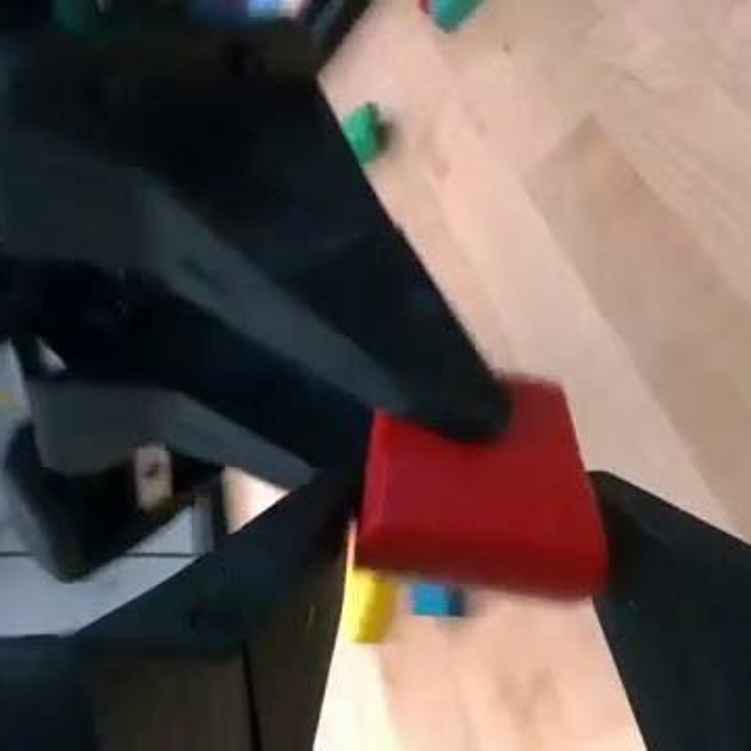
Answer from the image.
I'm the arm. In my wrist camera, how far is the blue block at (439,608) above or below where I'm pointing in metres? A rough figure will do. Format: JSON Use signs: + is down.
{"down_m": 0.15}
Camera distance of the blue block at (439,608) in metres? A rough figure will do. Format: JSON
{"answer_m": 0.31}
